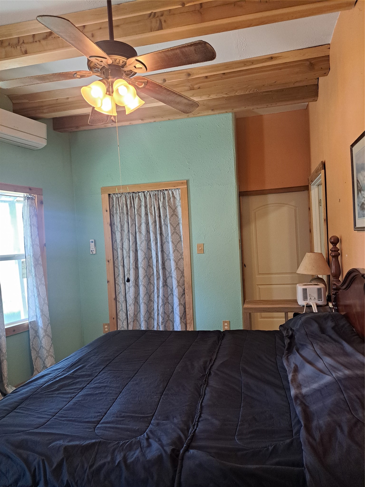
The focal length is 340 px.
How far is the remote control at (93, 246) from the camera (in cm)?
430.1
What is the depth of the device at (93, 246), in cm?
430.1
